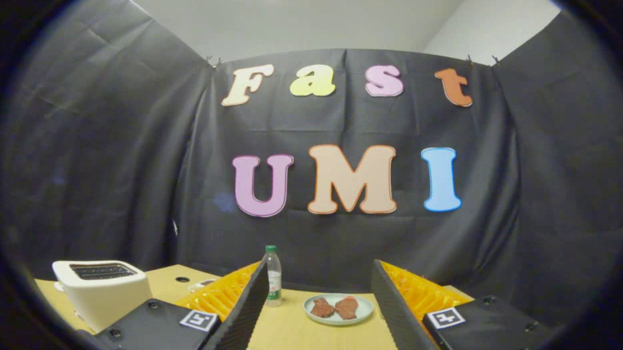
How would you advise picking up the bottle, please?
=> Grip it gently around the middle of its body and keep it upright.
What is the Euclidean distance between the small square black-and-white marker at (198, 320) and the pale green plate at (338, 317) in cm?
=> I get 61.1 cm.
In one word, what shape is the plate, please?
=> Round
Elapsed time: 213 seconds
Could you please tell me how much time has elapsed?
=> The elapsed time is 213 seconds.
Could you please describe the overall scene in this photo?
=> A gripper with yellow ribbed fingers reaches over a light-coloured table that holds a few household and food items. Behind the table hangs a dark curtain decorated with large, colourful letters.
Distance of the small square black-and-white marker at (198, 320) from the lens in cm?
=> Looks like 6.1 cm.
